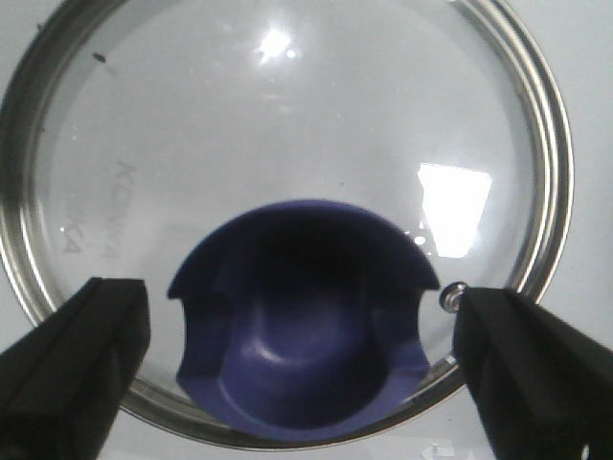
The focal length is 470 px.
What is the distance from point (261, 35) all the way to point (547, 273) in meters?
0.121

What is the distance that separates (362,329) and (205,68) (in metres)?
0.084

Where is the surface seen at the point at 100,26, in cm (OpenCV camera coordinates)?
(-5.6, -5.0, 12.9)

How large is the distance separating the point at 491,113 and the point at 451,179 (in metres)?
0.023

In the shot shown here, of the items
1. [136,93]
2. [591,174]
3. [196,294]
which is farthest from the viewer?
[591,174]

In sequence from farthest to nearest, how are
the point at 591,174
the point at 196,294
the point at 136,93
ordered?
the point at 591,174
the point at 136,93
the point at 196,294

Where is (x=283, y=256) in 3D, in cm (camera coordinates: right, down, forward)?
(-0.5, 1.1, 10.6)

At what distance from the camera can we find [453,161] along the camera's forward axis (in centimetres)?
15.1

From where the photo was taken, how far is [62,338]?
0.080 metres

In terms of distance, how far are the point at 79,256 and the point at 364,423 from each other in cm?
10.3

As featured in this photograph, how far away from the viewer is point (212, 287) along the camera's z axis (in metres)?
0.098

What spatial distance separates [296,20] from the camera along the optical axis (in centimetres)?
13.2

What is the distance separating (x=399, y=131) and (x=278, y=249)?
0.063 meters

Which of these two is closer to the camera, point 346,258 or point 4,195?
point 346,258

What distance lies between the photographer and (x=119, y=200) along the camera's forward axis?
0.148 metres

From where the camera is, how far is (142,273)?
0.157 meters

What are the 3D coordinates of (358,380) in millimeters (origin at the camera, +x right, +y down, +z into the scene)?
(12, 41, 112)

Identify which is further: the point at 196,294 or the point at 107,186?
the point at 107,186

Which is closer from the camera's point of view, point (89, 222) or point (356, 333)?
point (356, 333)

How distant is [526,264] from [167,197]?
122mm

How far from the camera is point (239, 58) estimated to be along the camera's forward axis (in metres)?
0.135

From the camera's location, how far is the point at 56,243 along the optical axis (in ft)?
0.497

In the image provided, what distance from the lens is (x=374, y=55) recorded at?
0.450 ft
